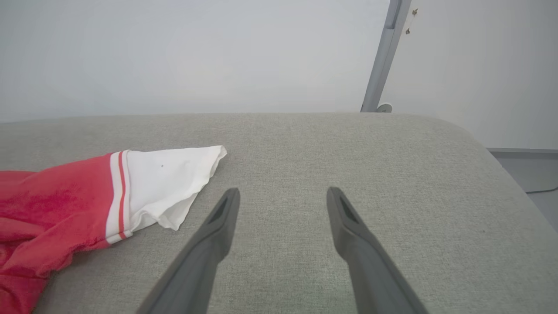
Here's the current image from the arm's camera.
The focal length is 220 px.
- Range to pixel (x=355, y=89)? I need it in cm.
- Estimated at 53 cm.
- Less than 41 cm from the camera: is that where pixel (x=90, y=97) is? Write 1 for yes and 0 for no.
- 0
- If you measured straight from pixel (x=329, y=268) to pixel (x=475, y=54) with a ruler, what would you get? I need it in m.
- Estimated: 0.67 m.
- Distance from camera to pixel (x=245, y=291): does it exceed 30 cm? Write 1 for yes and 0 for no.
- 0
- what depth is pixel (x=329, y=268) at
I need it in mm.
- Somewhere near 188 mm.
